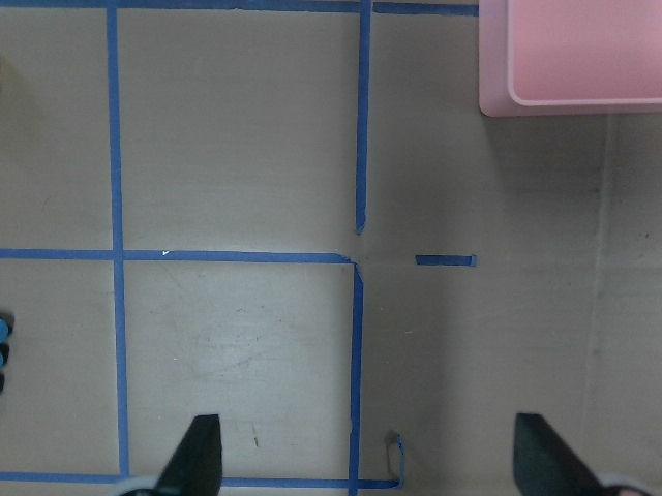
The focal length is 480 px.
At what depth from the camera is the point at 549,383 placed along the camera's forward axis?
0.493 m

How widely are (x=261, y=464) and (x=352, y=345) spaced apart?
160 mm

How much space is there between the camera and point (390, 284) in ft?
1.584

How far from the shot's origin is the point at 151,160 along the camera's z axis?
18.52 inches

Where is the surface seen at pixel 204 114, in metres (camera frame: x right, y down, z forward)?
(-0.126, -0.132, 0.466)

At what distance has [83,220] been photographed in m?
0.477

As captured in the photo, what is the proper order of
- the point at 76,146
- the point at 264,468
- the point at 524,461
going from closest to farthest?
1. the point at 524,461
2. the point at 76,146
3. the point at 264,468

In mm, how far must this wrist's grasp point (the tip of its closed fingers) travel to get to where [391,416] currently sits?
360

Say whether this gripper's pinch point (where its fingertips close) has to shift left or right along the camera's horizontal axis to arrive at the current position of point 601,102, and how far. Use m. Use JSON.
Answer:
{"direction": "right", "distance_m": 0.195}

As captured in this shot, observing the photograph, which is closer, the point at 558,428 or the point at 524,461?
the point at 524,461

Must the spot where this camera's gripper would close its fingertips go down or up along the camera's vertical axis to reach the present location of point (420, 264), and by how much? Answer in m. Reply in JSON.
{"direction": "up", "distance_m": 0.043}

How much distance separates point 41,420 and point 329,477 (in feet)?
1.005

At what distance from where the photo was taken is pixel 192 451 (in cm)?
12.2

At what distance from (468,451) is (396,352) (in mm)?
130

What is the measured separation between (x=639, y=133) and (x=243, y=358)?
451 mm

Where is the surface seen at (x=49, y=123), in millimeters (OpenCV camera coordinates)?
(-277, -124, 466)

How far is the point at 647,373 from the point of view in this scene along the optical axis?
19.36 inches

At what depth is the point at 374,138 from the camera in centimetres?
46.8

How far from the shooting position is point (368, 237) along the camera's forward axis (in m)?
0.478

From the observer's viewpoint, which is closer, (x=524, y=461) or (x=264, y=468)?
(x=524, y=461)

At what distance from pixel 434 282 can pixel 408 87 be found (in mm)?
193

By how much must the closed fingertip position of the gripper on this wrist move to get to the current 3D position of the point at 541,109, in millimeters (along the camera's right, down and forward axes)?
(155, -172, 227)

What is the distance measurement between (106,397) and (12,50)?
0.355 metres

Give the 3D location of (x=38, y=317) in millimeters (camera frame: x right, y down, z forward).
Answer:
(-300, 69, 487)

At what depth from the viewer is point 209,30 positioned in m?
0.457

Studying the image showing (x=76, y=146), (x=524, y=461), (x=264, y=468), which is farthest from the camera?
(x=264, y=468)
